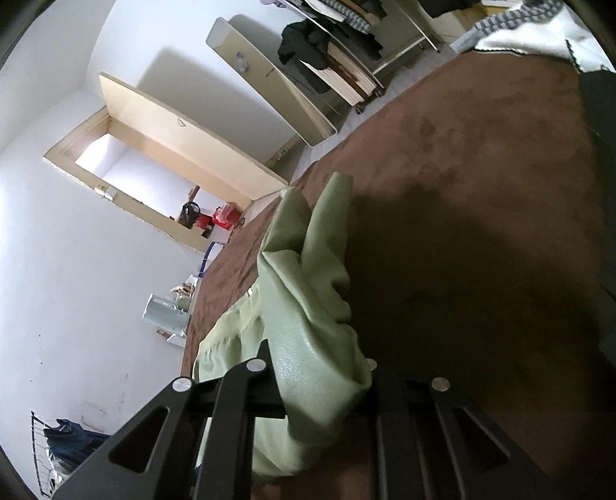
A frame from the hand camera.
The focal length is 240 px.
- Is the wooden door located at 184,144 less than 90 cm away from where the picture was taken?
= Nope.
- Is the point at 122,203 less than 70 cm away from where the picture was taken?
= Nope.
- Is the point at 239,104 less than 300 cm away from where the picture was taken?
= Yep.
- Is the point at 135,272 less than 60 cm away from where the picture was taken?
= Nope.
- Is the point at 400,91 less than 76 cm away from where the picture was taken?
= Nope.
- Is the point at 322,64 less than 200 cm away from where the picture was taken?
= Yep.
